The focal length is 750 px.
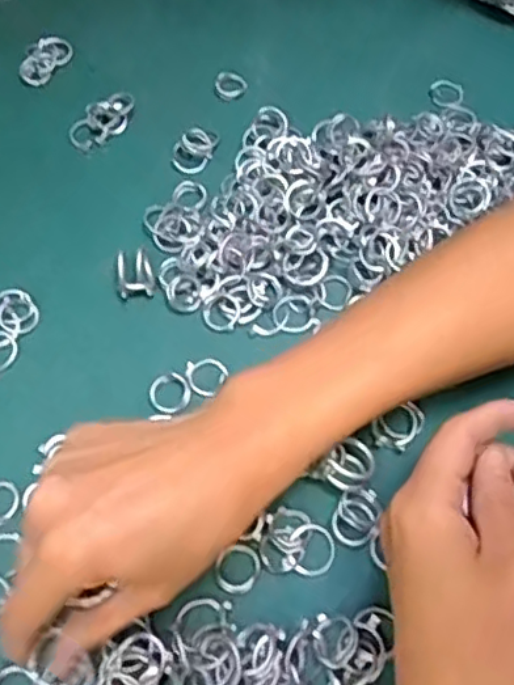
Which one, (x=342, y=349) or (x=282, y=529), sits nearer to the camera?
(x=342, y=349)

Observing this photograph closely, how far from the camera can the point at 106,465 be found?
0.286 metres

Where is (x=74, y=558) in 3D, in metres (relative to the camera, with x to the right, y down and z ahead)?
(-0.063, 0.075, 0.270)

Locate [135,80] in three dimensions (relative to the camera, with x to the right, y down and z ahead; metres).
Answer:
(-0.080, -0.174, 0.491)

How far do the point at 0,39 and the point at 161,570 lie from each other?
397 millimetres

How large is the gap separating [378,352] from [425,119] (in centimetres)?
21.0

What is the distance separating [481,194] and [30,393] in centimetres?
27.1

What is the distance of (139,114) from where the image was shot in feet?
1.561

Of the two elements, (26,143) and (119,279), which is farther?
(26,143)

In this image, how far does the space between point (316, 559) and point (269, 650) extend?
0.143 feet

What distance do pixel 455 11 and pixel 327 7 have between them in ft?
0.302

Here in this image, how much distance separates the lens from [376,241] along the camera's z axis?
0.401 m

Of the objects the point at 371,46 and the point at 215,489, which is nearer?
the point at 215,489

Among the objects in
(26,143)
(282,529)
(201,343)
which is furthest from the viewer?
(26,143)

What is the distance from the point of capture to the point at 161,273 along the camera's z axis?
1.355 ft

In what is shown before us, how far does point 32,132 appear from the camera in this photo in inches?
18.65

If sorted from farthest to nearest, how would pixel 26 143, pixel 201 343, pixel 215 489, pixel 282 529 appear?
pixel 26 143, pixel 201 343, pixel 282 529, pixel 215 489

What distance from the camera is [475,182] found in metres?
0.428

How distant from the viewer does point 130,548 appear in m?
0.274

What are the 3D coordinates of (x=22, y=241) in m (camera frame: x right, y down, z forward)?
(-0.134, -0.059, 0.435)

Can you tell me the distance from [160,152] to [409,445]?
235 mm

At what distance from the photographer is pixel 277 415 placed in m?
0.297

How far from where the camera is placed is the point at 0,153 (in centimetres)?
46.6
